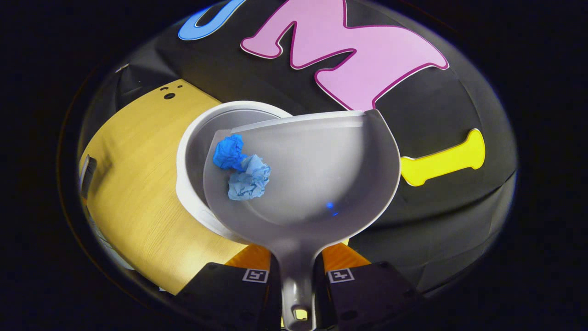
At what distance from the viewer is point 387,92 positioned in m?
0.195

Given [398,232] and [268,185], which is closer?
[268,185]

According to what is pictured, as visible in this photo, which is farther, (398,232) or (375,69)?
(398,232)

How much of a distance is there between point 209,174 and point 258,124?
0.088m

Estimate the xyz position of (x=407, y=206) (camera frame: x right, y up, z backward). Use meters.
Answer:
(0.412, -0.154, -0.407)

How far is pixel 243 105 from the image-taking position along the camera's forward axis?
20.7cm

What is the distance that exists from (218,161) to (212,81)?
43.9cm

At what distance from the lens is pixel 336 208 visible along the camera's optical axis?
140 mm

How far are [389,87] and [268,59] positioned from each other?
25.6 cm

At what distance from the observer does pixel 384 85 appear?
18.5 centimetres

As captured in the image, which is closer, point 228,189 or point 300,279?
point 300,279

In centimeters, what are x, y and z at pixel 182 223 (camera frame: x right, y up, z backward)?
(-25.3, -13.7, -23.5)

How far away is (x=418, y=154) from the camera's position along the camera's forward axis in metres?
0.257

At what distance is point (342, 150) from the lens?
0.504ft

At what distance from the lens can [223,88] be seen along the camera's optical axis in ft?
1.227

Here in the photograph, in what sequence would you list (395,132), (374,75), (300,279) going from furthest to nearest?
(395,132) > (374,75) > (300,279)

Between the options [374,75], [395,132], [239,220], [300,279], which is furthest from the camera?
[395,132]

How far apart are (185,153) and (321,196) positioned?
0.510ft

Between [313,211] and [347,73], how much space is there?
0.264 meters

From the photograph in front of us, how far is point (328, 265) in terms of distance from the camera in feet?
0.248

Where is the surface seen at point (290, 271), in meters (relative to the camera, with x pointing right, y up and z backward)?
(-0.003, -0.080, -0.078)

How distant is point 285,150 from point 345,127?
0.075 metres

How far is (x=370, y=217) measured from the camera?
104 millimetres
